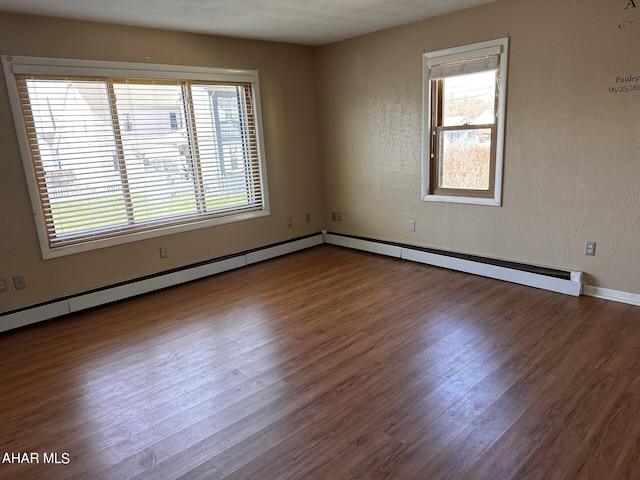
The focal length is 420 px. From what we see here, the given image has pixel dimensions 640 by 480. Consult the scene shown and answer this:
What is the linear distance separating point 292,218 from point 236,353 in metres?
2.81

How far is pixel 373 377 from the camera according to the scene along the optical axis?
2635 mm

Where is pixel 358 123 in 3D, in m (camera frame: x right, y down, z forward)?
(0.48, -1.45, 5.26)

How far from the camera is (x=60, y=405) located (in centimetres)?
254

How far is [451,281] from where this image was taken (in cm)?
422

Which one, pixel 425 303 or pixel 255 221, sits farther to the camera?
pixel 255 221

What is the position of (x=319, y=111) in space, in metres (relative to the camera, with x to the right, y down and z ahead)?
(-0.01, -1.73, 5.68)

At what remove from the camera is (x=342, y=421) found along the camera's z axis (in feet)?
7.38

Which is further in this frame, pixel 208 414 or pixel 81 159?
pixel 81 159

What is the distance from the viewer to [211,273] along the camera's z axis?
4805mm

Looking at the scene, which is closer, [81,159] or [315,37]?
[81,159]

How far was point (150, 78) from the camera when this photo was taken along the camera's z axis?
164 inches

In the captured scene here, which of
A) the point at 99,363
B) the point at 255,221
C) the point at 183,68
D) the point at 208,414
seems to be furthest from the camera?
the point at 255,221

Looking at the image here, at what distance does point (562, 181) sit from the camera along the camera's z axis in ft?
12.1

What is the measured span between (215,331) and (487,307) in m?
2.27

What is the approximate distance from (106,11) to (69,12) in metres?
0.29

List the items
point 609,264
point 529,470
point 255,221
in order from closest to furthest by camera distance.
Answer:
point 529,470
point 609,264
point 255,221

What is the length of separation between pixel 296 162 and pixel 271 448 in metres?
4.01

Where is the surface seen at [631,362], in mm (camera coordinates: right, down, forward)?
(1950, 767, 2650)

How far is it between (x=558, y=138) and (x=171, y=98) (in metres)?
3.72

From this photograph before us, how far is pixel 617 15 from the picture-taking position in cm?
321

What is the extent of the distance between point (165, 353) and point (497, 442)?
2.25 metres

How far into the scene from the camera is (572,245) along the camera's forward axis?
12.2 ft
